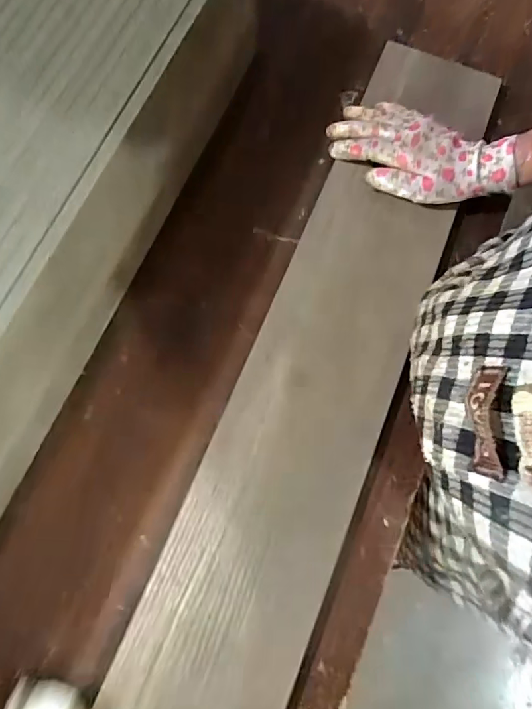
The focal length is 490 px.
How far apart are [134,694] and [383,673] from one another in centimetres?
97.0

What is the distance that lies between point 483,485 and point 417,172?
332 millimetres

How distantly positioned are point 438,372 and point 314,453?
191 mm

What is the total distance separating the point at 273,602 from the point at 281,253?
31.5 centimetres

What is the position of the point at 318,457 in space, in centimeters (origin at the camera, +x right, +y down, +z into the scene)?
(4.9, 8.9, 44.6)

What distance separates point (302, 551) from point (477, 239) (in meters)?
0.346

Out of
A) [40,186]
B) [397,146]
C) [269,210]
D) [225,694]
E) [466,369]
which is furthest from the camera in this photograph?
[269,210]

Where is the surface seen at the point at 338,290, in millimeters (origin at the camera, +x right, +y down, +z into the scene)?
(70, -64, 461)

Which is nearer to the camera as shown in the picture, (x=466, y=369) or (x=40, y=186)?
(x=466, y=369)

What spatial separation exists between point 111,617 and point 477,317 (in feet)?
1.220

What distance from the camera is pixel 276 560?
0.429 metres

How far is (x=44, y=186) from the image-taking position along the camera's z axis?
1.195 ft

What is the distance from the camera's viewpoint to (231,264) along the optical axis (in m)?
0.494

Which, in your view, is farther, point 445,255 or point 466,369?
point 445,255

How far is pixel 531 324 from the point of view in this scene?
0.712 ft

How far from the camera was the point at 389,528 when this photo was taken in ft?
1.421

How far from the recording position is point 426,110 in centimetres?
51.4

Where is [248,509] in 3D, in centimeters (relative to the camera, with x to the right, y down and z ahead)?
(-1.3, 12.9, 43.6)

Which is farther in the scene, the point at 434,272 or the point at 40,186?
the point at 434,272

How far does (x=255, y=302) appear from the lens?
1.592 ft

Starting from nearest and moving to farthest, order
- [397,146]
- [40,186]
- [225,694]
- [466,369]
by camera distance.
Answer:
[466,369] → [40,186] → [225,694] → [397,146]

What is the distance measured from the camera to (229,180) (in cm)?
49.9

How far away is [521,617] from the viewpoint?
0.657 feet
